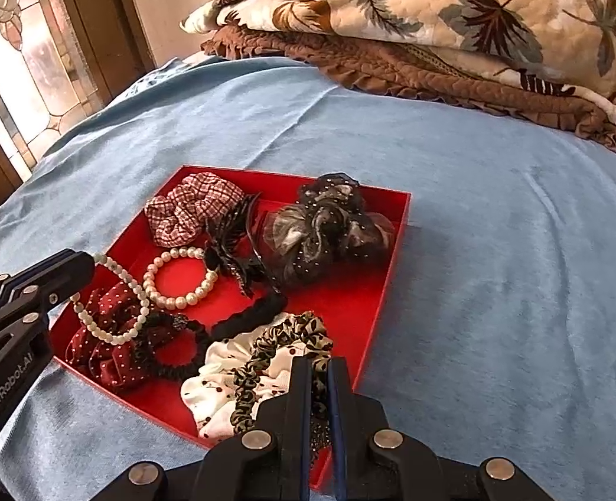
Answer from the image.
Can you estimate how far point x=528, y=231 is from point x=227, y=397 in inches? Digits only.
Answer: 11.6
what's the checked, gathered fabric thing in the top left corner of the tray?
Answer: a scrunchie
How far is point x=227, y=397 from me, looking through this camera in inches? Digits only.
Answer: 7.6
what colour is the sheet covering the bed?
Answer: light blue
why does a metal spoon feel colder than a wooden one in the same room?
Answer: metal conducts heat away from your hand faster than wood does.
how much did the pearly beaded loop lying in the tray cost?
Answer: can't tell from the photo
Am I right that point x=114, y=250 is closer to the camera than the red dotted scrunchie at x=116, y=365, or not? Return a boolean.
Answer: false
